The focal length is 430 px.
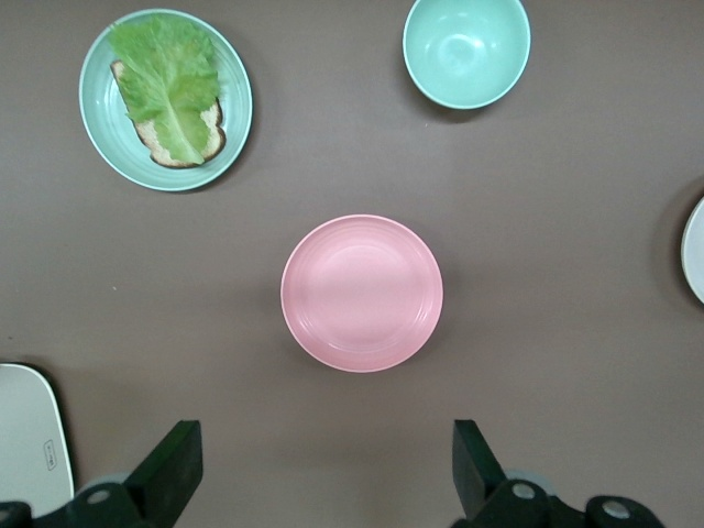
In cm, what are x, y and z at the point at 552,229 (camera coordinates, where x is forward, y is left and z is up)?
(52.8, -24.5, 4.9)

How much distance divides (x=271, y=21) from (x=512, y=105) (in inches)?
11.79

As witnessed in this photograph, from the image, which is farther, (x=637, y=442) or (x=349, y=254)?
(x=637, y=442)

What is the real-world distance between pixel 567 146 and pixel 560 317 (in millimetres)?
213

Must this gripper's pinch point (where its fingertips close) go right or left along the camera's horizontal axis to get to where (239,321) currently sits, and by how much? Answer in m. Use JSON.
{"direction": "left", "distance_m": 0.141}

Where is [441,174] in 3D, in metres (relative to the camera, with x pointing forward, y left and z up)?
(0.520, -0.105, 0.115)

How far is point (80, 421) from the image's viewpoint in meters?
0.581

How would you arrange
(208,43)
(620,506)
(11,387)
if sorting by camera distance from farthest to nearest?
(11,387)
(208,43)
(620,506)

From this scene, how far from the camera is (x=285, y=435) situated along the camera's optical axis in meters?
0.580

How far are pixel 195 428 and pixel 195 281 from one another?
0.430 metres

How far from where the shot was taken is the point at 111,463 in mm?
591

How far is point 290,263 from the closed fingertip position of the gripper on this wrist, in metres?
0.369

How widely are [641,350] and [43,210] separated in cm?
78.9

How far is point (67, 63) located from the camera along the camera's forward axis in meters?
0.504

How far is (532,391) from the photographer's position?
0.564 meters

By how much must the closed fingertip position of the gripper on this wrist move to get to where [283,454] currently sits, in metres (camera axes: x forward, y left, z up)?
(0.421, 0.089, -0.194)

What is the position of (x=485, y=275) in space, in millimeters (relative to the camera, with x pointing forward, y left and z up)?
(540, -165, -8)

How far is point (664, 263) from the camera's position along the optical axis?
53.3 centimetres

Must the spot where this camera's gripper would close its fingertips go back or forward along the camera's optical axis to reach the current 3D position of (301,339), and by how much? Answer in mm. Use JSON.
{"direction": "forward", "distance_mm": 370}

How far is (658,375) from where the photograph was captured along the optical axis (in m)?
0.557

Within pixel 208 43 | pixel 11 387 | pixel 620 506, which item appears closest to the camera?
pixel 620 506

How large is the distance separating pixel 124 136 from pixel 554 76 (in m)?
0.515

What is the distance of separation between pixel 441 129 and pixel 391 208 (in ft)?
0.366

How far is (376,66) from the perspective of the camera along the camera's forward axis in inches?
19.66

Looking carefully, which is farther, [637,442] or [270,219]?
[637,442]

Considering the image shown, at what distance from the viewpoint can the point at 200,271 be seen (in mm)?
544

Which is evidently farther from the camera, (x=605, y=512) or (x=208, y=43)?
(x=208, y=43)
